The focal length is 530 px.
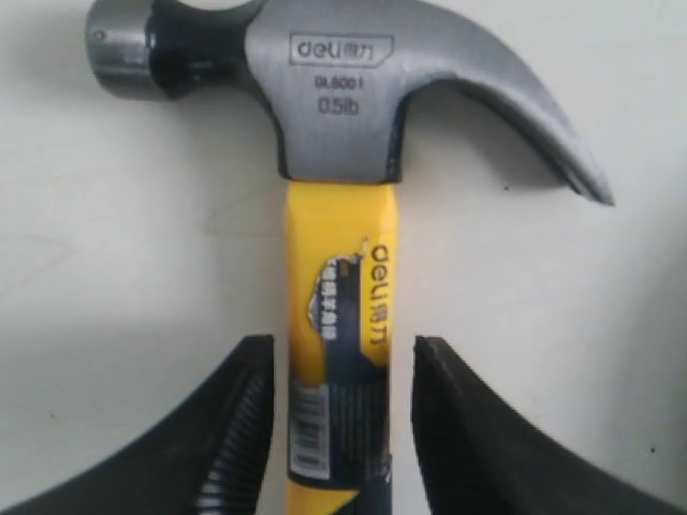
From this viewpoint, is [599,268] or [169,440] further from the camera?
[599,268]

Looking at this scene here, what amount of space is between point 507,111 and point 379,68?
2.8cm

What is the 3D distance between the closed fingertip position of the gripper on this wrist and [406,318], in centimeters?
2.2

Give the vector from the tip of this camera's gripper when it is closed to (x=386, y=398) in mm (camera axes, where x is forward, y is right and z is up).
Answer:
(-8, 8, -3)

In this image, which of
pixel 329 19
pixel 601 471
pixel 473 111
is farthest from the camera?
pixel 473 111

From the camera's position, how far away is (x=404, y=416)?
0.136 metres

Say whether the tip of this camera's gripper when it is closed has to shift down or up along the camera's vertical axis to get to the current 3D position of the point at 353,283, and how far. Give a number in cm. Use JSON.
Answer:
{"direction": "up", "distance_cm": 2.2}

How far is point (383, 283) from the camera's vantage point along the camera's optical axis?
0.345ft

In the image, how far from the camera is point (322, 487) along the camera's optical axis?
0.364 feet

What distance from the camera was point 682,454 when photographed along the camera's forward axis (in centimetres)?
13.3

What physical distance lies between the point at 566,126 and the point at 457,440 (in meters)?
0.065

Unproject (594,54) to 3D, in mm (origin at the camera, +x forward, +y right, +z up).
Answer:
(119, 56, 40)

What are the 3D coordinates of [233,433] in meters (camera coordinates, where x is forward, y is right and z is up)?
(0.082, -0.017, -0.031)

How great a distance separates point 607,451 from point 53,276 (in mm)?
147

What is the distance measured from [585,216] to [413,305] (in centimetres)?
4.5

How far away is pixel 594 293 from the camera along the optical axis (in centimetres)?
12.8

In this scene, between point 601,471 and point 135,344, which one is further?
point 135,344

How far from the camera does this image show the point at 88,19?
4.17 inches

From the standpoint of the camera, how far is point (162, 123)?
0.420 feet

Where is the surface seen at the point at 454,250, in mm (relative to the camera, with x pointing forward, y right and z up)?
(128, 27, -4)

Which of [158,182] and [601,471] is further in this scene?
[158,182]

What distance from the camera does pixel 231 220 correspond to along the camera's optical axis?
0.131 metres

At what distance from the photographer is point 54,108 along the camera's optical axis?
5.09 inches

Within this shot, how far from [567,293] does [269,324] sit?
0.073 meters

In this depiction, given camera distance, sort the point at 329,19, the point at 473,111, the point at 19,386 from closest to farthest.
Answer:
the point at 329,19 < the point at 473,111 < the point at 19,386

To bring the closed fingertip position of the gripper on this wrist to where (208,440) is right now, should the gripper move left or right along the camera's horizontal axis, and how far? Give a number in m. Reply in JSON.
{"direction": "left", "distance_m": 0.020}

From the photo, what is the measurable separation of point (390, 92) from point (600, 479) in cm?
6.9
